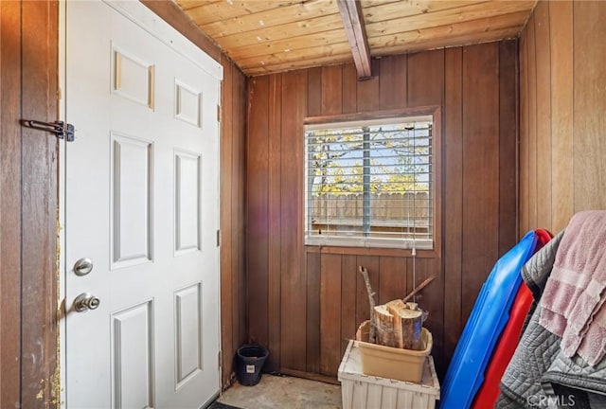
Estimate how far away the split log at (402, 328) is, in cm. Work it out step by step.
Endpoints: (400, 299), (413, 350)
Physical span ≈ 26.9 cm
Span in pixels = √((413 - 400)² + (350 - 299)²) = 53 px
Focal length ≈ 310 px
Depth = focal length · physical span / span in pixels = 310 · 26.9 / 53 = 157.3 cm
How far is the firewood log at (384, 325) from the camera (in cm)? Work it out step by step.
Endpoints: (382, 304), (386, 345)
Physical span ≈ 21.8 cm
Span in pixels = √((386 - 382)² + (345 - 304)²) = 41 px
Depth = focal length · physical span / span in pixels = 310 · 21.8 / 41 = 164.8 cm
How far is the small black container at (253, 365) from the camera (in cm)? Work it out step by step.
Endpoints: (251, 344), (251, 386)
Physical span ≈ 29.4 cm
Span in pixels = 386 - 344 = 42 px
Depth = focal length · physical span / span in pixels = 310 · 29.4 / 42 = 217.0 cm
